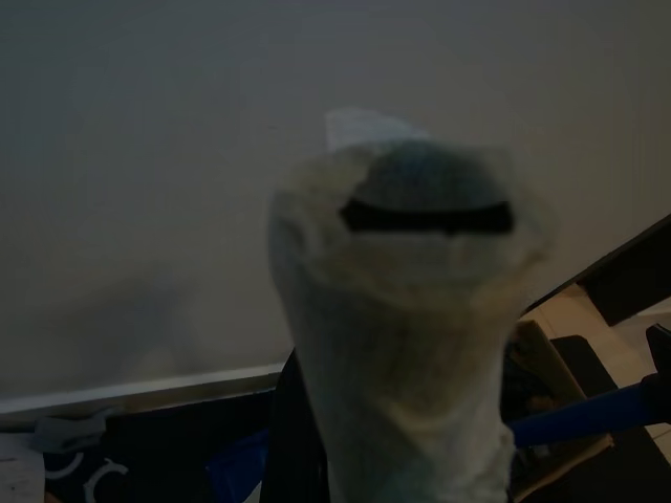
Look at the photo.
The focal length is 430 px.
Input: For this image, determine the depth of the surface at (51,21).
Output: It's roughly 24.6 cm from the lens.
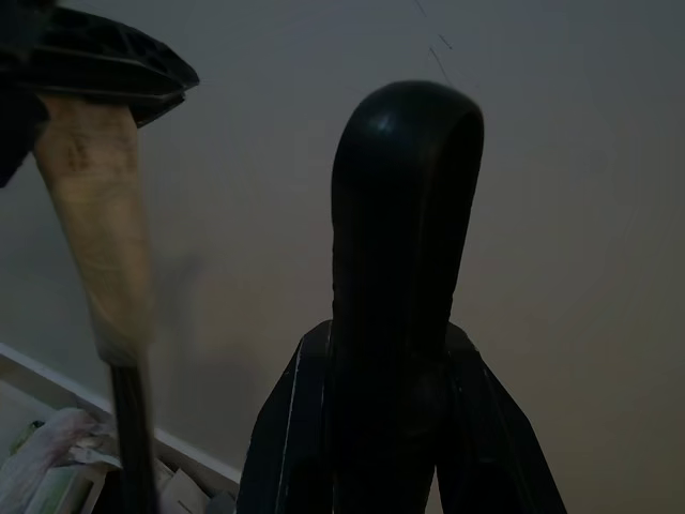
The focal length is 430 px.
Input: For this image, determine the depth of the surface at (401,53).
Output: It's roughly 33.3 cm from the lens.
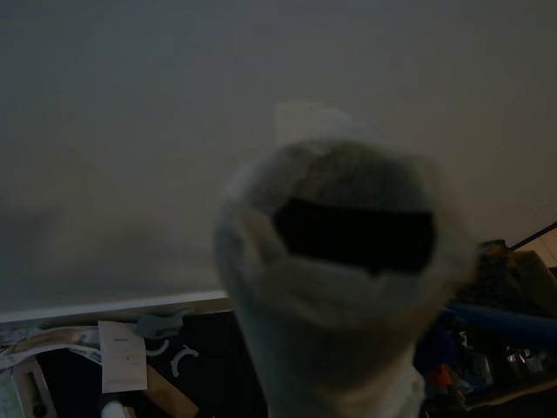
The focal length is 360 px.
Input: For this image, determine the depth of the surface at (499,157).
Output: It's roughly 57.0 cm from the lens.
